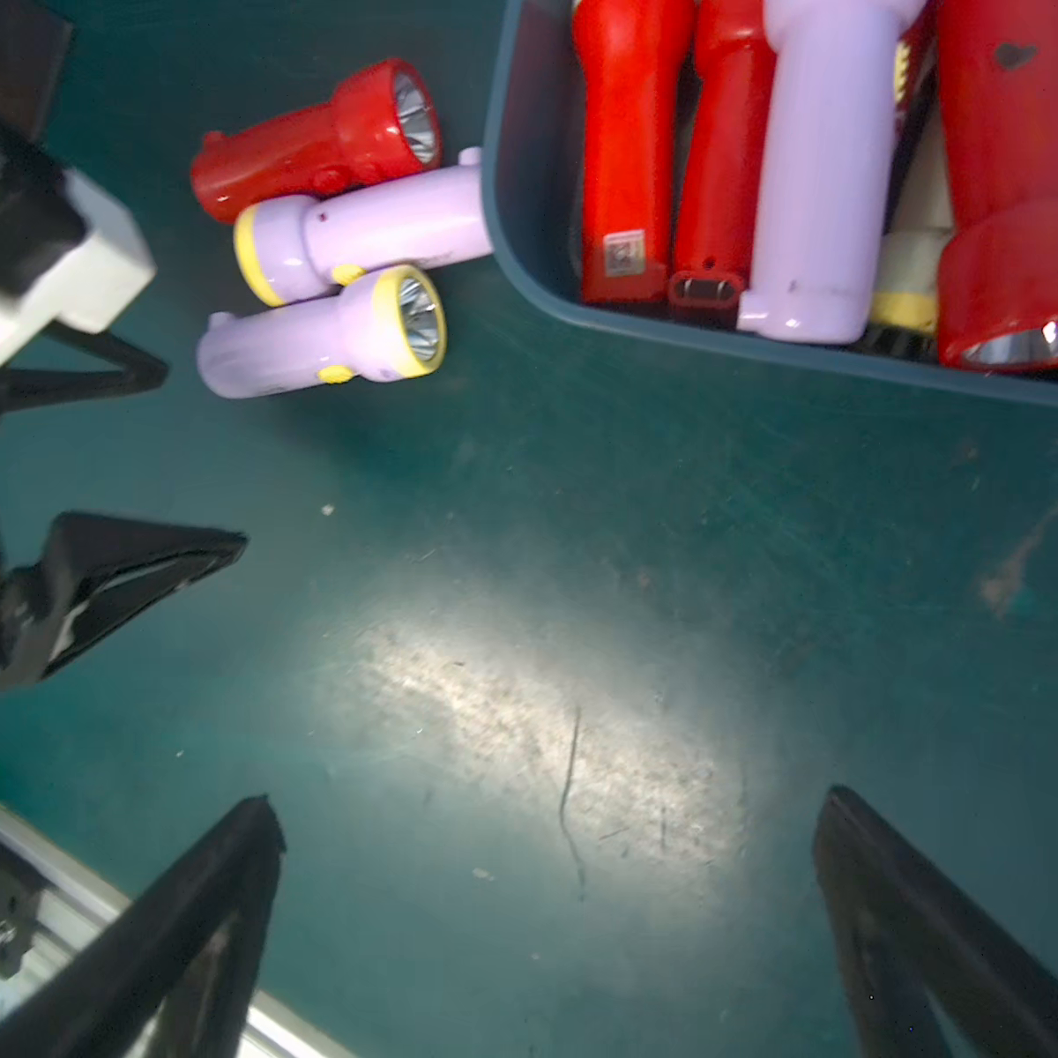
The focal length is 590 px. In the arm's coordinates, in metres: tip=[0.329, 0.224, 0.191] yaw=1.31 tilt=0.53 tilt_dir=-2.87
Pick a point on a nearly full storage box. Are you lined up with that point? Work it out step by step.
Nearly full storage box: at (518, 182)
Where the gripper would land: (641, 625)
Error right in the picture: about -0.042 m
Error up in the picture: about 0.166 m
Picture right, in the arm's axes = (cos(yaw), sin(yaw)) = (cos(1.31), sin(1.31)) = (0.258, 0.966)
Picture up, in the arm's axes = (-sin(yaw), cos(yaw)) = (-0.966, 0.258)
Move = error right * picture right + error up * picture up = -0.042 * (0.258, 0.966) + 0.166 * (-0.966, 0.258) = (-0.171, 0.002) m
Goal = tip + move = (0.329, 0.224) + (-0.171, 0.002) = (0.158, 0.226) m
Length of the move = sqrt((-0.171)^2 + 0.002^2) = 0.171 m
Lined up (within 0.02 m)? 0.171 >= 0.02, so no
